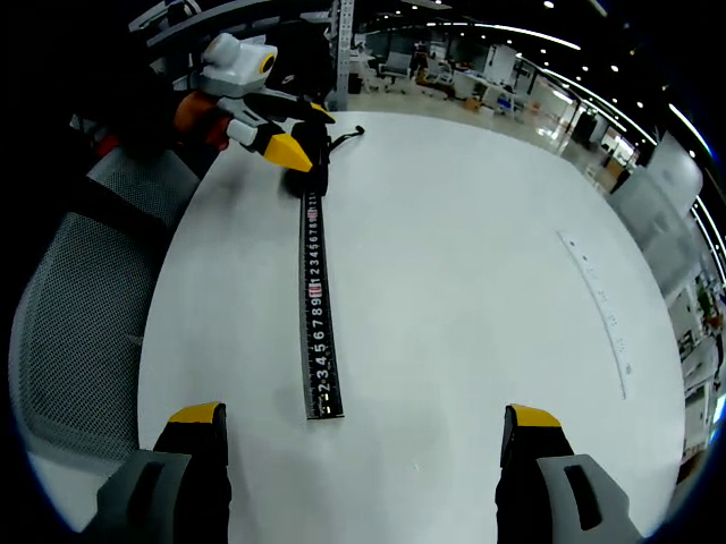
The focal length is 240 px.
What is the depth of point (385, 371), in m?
0.177
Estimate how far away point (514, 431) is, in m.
0.074
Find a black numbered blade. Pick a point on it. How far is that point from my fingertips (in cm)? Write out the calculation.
Where the fingertips would meet: at (372, 398), depth ≈ 12.5 cm
Black numbered blade: at (323, 401), depth ≈ 14.8 cm
Ahead = object depth - fingertip depth = 14.8 - 12.5 = 2.3 cm
Right of the fingertips ≈ -3.2 cm
Down from the fingertips ≈ 1.4 cm
Straight-line distance = sqrt(ahead^2 + right^2 + down^2) = sqrt(2.3^2 + (-3.2)^2 + 1.4^2) = 4.2 cm
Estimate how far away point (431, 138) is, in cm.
39.1
